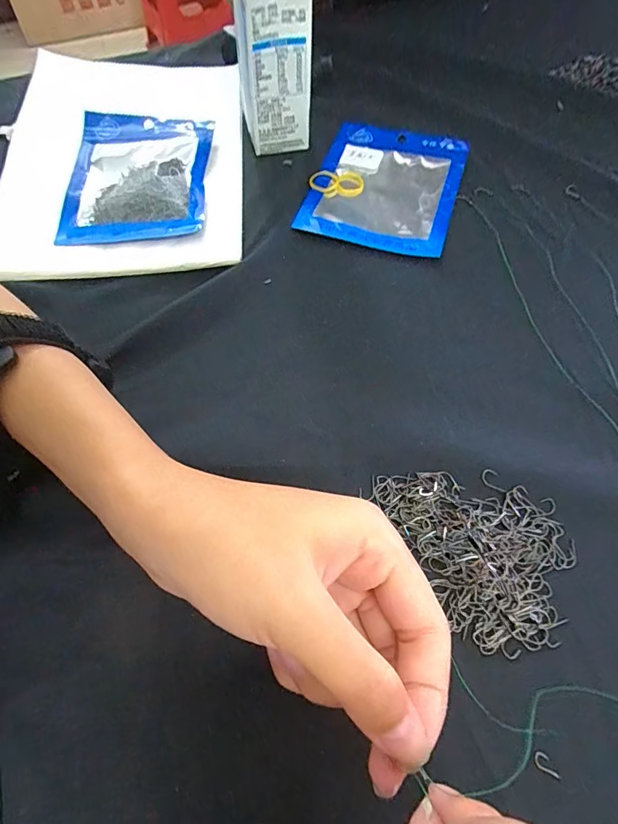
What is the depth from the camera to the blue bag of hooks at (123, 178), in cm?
30.5
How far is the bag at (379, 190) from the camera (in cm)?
30.6
